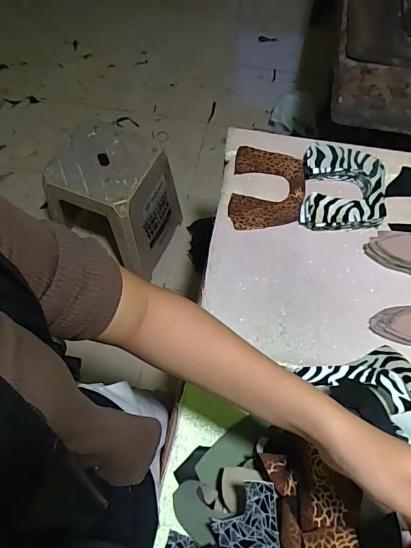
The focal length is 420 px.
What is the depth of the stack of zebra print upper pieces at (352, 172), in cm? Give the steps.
Opposite edges: (299, 213), (386, 213)
Real size: about 14.9 cm
Size in pixels = 386 - 299 = 87 px
Depth = focal length * real size / size in pixels = 420 * 14.9 / 87 = 71.9 cm
